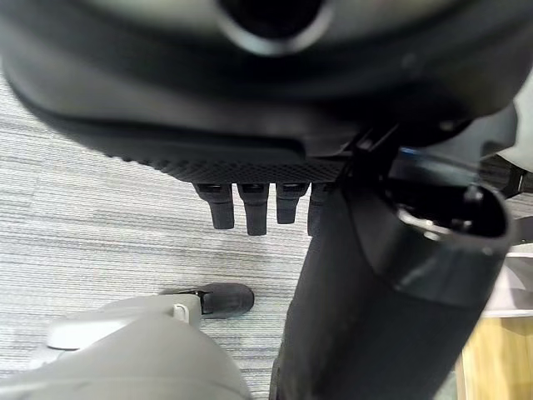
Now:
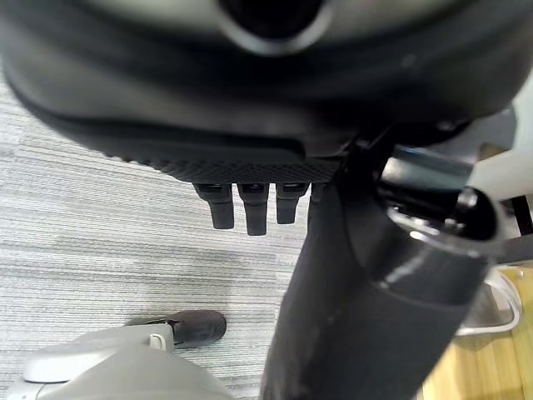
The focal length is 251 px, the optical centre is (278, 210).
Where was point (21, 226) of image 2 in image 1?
[60, 199]
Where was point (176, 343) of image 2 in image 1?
[205, 313]
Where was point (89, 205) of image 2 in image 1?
[122, 180]
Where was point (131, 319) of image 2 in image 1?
[164, 289]
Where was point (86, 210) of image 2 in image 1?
[119, 185]
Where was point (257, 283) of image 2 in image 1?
[284, 259]
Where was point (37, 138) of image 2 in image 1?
hidden
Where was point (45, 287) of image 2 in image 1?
[84, 257]
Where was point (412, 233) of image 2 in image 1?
moved
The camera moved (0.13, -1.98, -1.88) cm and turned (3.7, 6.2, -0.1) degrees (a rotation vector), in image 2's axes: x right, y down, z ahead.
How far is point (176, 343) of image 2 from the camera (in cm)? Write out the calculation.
Match in image 1: (205, 313)
Lens distortion: small
With the camera's turn undone = (205, 313) rotated by (-3.7, -6.2, 0.1) degrees = (171, 337)
Parallax in y = 337 - 343 = -6 px, too small to triangulate
Depth ~ 46.8 cm
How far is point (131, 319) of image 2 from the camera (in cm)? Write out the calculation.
Match in image 1: (164, 289)
Lens distortion: small
With the camera's turn undone = (164, 289) rotated by (-3.7, -6.2, 0.1) degrees = (126, 312)
Parallax in y = 312 - 319 = -7 px, too small to triangulate
Depth ~ 48.5 cm
